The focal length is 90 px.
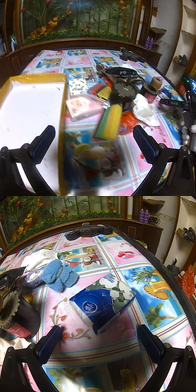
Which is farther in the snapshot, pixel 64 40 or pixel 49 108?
pixel 64 40

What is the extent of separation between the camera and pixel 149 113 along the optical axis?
20.3 centimetres

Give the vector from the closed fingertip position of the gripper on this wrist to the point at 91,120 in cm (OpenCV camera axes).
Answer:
(-0.9, 1.4, 7.8)

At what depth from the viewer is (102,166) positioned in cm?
13.5

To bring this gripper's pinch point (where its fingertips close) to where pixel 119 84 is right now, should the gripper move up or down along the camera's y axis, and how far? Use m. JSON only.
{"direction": "up", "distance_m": 0.069}

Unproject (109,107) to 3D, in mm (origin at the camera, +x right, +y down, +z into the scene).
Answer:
(26, 21, 205)

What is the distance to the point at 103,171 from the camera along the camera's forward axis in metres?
0.13

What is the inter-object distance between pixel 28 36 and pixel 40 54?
934mm

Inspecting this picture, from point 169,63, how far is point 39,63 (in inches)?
72.16

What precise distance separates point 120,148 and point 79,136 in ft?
0.29

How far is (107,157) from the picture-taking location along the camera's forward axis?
0.15 metres

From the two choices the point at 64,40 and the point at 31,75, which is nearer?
the point at 31,75

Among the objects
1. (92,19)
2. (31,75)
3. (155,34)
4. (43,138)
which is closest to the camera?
(43,138)

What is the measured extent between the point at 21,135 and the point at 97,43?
134.0cm

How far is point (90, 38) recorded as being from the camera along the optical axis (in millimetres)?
1096

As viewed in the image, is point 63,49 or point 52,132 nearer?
point 52,132

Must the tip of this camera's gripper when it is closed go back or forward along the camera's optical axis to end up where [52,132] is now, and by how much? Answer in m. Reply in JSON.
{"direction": "back", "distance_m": 0.036}

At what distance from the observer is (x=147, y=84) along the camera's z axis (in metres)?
0.25

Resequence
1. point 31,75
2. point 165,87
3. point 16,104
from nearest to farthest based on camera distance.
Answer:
point 16,104
point 31,75
point 165,87

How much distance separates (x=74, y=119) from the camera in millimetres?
188

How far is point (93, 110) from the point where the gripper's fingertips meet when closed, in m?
0.07

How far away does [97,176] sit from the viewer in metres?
0.12

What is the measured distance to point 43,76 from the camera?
0.26 m

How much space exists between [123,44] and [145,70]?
1.05 metres

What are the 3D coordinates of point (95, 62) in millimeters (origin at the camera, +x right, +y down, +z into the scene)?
(-11, -176, 439)

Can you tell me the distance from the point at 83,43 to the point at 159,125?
1278 millimetres

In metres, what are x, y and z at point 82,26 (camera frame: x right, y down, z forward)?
(-0.209, -1.002, 1.002)
